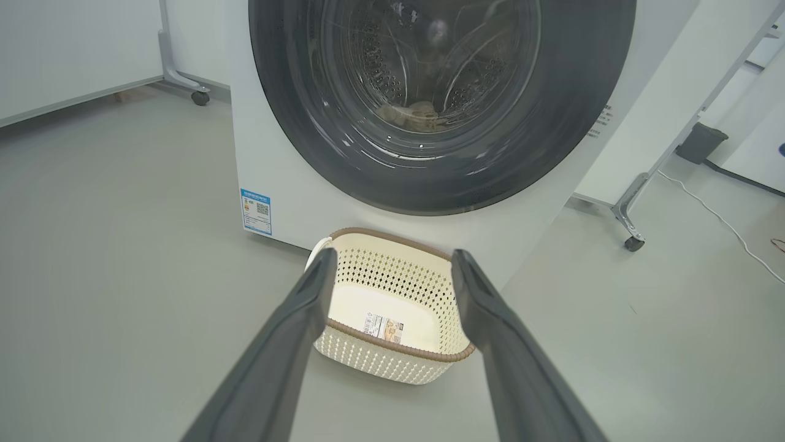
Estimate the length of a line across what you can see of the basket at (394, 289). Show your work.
Actual span ≈ 24.4 cm
Endpoints: (374, 374), (406, 240)
Span in pixels = √((406 - 374)² + (374 - 240)²) = 138 px
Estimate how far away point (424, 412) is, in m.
0.482
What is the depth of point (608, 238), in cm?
111.4
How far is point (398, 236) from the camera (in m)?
0.594
